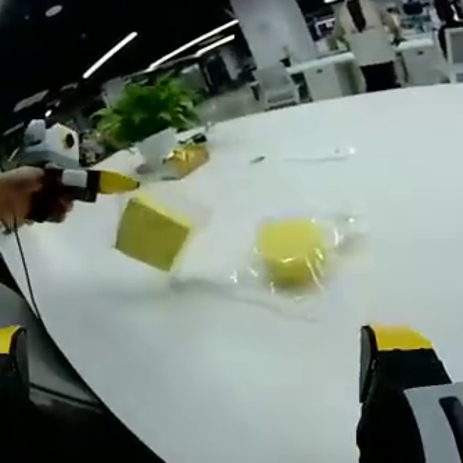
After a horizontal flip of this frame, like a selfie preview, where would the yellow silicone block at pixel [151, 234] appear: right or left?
right
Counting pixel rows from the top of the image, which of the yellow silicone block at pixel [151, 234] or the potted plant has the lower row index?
the potted plant
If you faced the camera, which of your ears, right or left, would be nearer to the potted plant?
right
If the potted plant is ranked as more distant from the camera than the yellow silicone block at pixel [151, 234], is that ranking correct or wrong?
correct
